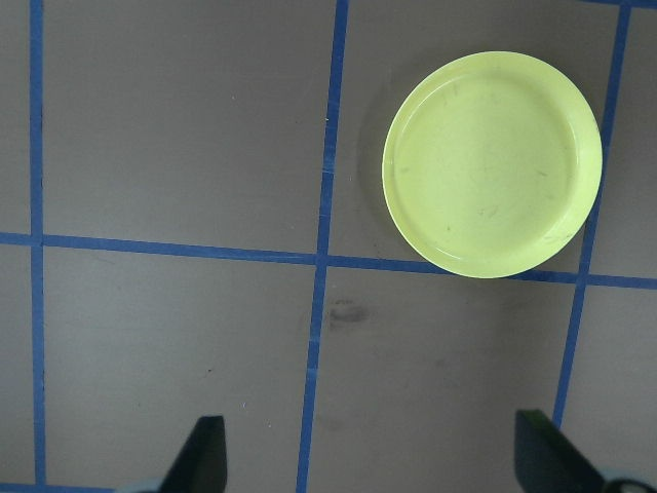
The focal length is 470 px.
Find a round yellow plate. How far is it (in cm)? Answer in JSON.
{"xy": [494, 149], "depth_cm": 40.4}
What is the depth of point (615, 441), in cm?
46.1
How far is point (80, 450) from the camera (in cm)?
43.9
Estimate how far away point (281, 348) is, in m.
0.43
